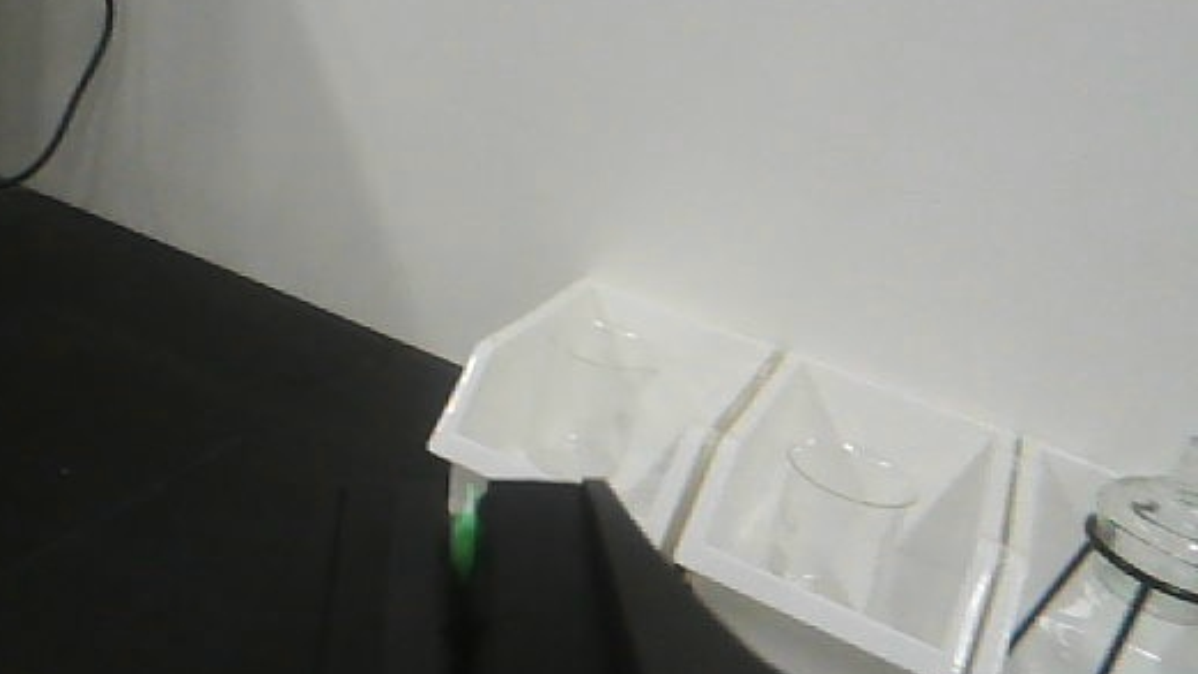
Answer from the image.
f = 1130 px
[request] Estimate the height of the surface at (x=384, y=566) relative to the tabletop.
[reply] It's 344 mm up.
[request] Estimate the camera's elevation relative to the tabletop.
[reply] The camera is at 407 mm.
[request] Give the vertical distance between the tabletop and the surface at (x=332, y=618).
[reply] It's 344 mm up.
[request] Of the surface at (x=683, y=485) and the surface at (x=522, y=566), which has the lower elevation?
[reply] The surface at (x=683, y=485) is lower.
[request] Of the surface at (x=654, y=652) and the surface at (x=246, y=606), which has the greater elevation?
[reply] The surface at (x=654, y=652) is higher.
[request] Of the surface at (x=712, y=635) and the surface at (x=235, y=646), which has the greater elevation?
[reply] It's the surface at (x=712, y=635).
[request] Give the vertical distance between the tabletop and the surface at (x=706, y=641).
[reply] Its height is 352 mm.
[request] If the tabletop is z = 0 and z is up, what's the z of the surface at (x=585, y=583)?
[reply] Its height is 346 mm.
